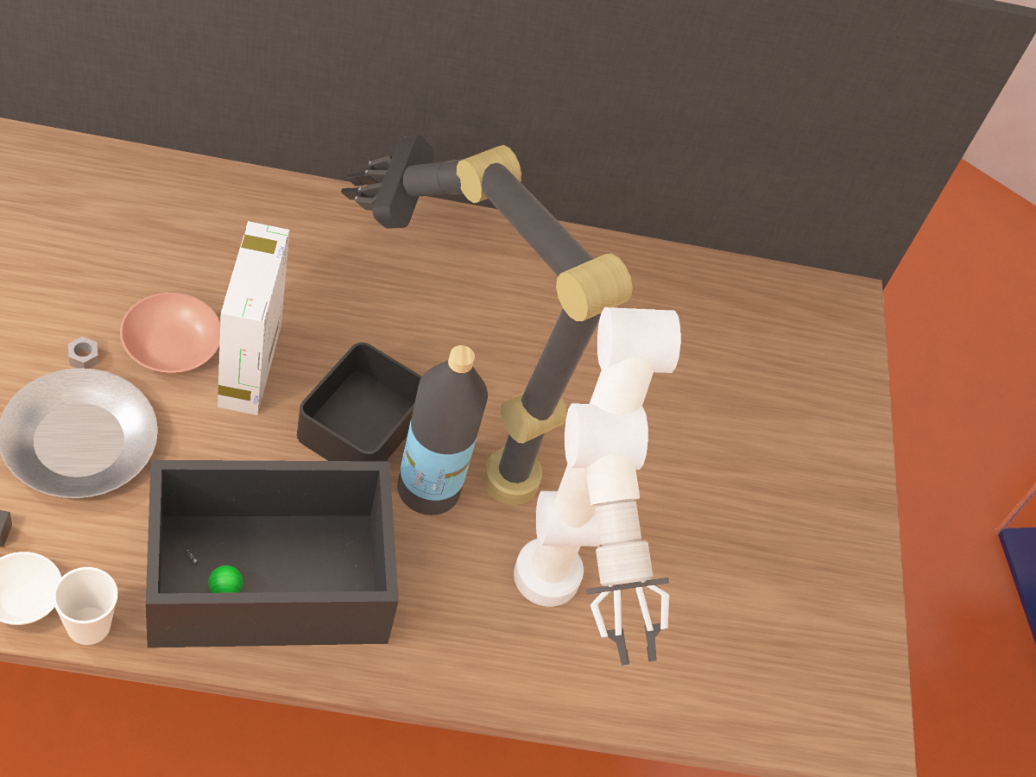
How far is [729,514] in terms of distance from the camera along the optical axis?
2.196 metres

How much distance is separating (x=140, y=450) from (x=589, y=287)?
69.9 centimetres

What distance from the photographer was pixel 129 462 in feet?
6.758

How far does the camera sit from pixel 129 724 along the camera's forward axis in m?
2.654

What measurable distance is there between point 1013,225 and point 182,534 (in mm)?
2431

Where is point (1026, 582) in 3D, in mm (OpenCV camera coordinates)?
(1023, 390, 3129)

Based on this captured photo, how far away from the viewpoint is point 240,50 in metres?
2.222

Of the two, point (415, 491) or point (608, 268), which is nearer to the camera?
point (608, 268)

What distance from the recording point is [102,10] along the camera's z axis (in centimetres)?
218.3

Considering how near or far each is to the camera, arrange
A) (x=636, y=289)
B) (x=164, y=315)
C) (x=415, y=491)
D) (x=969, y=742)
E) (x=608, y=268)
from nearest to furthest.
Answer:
1. (x=608, y=268)
2. (x=415, y=491)
3. (x=164, y=315)
4. (x=636, y=289)
5. (x=969, y=742)

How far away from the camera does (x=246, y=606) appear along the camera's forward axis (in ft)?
6.117

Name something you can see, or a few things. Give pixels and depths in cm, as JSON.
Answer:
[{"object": "plate", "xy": [78, 432], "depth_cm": 208.1}, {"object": "ball", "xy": [225, 580], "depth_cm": 195.2}]

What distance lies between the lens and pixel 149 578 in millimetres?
1852

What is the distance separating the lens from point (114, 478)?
203.8cm

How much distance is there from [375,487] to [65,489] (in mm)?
402

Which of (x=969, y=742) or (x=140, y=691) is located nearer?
(x=140, y=691)

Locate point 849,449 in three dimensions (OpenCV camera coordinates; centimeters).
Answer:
(49.0, 9.0, 230.0)

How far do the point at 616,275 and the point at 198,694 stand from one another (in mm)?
1337
